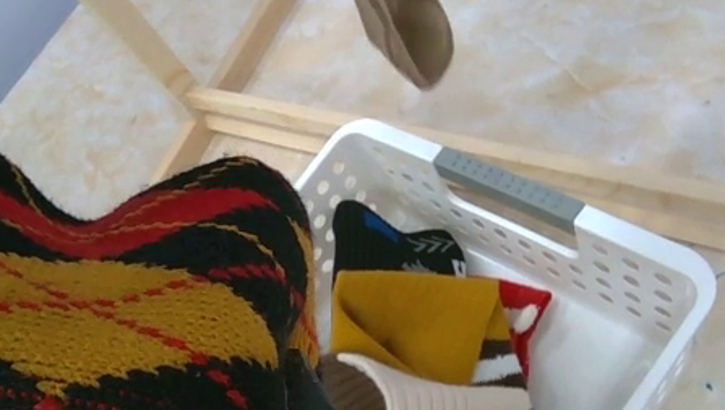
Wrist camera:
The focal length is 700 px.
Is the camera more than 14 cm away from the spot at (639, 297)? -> yes
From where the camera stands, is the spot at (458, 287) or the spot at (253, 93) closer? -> spot at (458, 287)
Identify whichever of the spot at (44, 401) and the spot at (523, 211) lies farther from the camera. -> spot at (523, 211)
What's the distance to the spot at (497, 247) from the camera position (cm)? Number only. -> 39.4
